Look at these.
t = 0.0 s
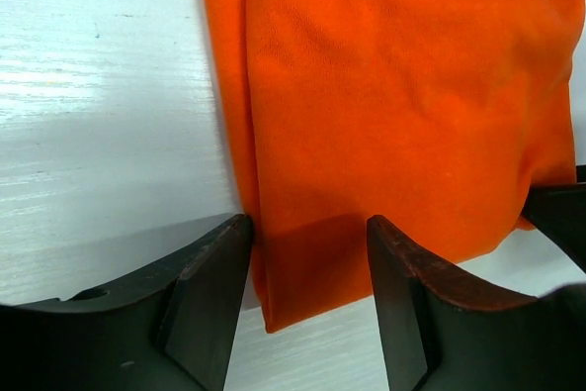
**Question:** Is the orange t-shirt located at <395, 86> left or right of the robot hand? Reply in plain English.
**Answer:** With the gripper as reference, the orange t-shirt located at <395, 86> sits to the right.

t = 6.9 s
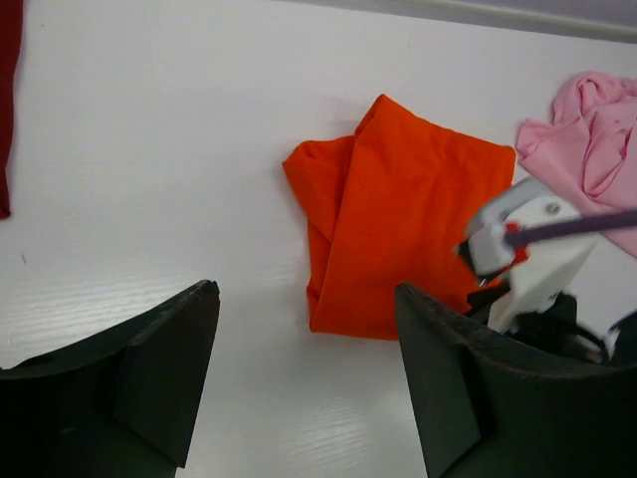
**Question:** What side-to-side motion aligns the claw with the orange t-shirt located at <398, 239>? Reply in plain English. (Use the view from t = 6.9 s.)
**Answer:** For the fingers to line up with the orange t-shirt located at <398, 239>, the hand should shift 0.075m right.

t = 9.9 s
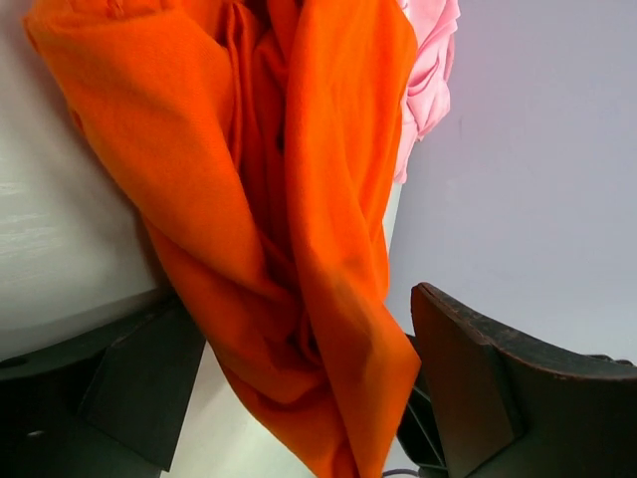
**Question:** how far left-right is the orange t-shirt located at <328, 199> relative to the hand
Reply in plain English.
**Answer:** With respect to the gripper tips, the lateral displacement of the orange t-shirt located at <328, 199> is 0.008m right.

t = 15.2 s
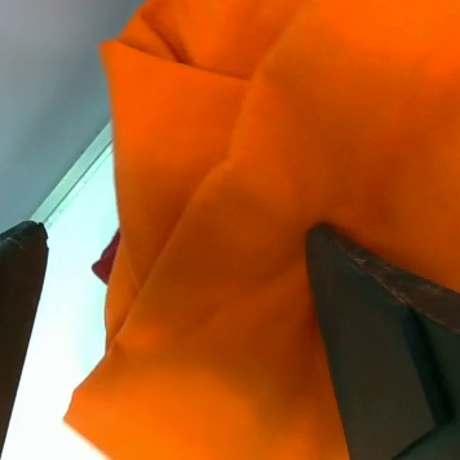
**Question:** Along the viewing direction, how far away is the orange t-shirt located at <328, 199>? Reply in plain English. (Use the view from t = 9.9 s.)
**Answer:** The distance between the lens and the orange t-shirt located at <328, 199> is 0.116m.

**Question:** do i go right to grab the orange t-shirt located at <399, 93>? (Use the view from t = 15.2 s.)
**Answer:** yes

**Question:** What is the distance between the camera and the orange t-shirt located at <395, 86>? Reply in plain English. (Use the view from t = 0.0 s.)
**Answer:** From where the picture was taken, the orange t-shirt located at <395, 86> is about 0.159m away.

